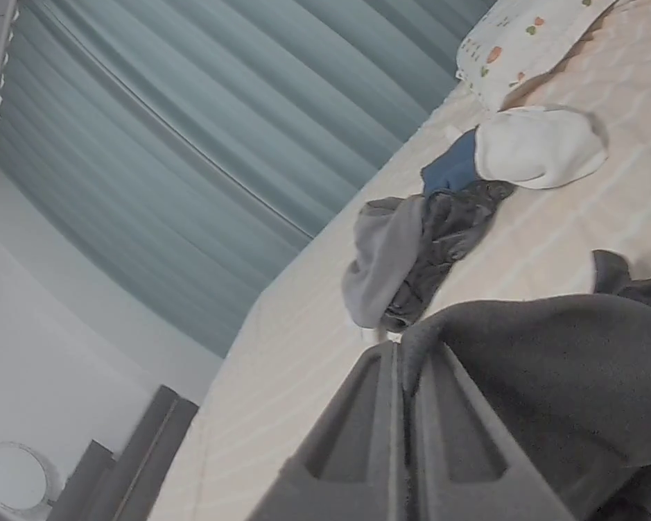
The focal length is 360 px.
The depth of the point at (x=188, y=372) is 298.3 centimetres.
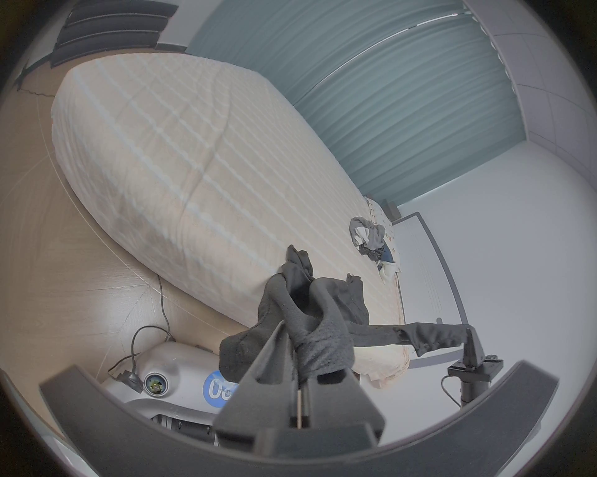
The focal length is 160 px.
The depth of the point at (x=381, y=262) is 96.1 centimetres.
